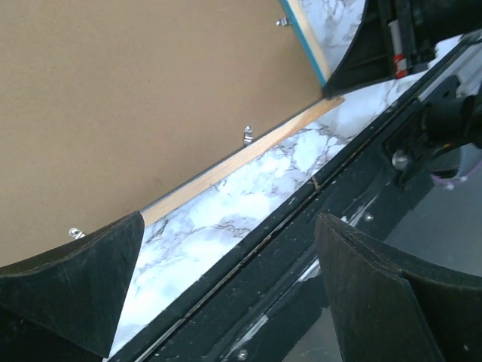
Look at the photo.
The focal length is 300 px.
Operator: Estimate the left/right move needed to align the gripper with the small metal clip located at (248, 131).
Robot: right by 0.5 inches
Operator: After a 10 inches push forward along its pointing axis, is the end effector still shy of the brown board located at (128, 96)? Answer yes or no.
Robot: no
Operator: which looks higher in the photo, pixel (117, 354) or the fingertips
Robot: the fingertips
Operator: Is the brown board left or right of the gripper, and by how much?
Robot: left by 4.1 inches
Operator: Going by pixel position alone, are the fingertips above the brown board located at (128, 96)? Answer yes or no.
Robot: no
